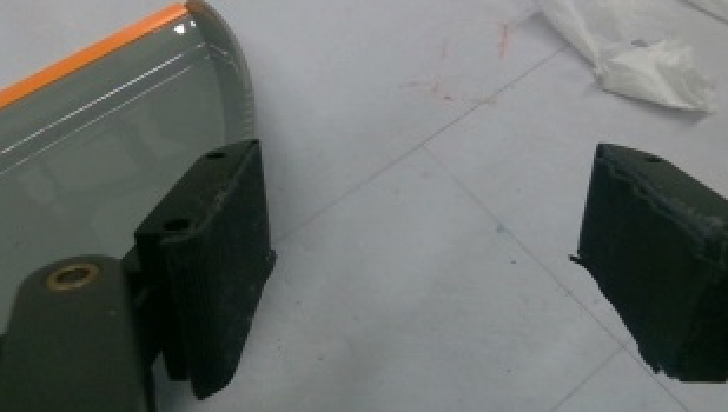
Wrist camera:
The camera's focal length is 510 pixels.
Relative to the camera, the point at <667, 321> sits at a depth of eight centimetres.
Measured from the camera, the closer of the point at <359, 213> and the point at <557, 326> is the point at <557, 326>.
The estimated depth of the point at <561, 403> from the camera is fourteen centimetres.
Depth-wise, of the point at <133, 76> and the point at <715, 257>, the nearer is the point at <715, 257>.
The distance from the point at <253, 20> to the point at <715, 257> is twenty centimetres.
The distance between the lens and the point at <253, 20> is twenty-three centimetres.
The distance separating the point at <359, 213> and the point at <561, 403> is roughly nine centimetres.
